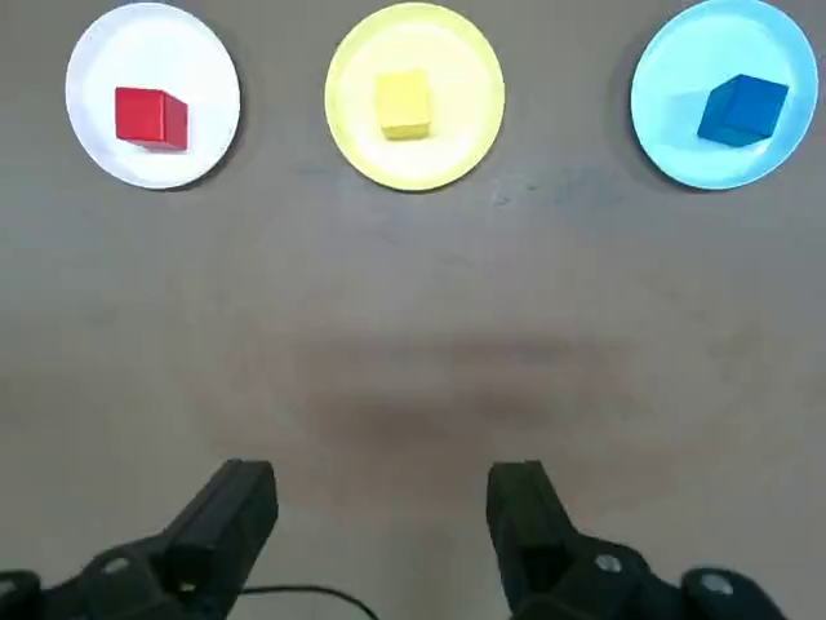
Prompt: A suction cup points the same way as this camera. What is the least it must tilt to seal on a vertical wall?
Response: 82°

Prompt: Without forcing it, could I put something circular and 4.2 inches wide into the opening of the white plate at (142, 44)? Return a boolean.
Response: true

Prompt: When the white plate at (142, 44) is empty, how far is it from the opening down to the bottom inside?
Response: 0.4 inches

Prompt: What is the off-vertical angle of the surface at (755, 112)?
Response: 90°

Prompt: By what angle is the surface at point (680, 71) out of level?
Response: 1°

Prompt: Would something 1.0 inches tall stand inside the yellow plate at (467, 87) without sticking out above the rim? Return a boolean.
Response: false

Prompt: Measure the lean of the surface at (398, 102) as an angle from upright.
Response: 89°

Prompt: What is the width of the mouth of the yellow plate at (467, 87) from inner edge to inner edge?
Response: 6.8 inches

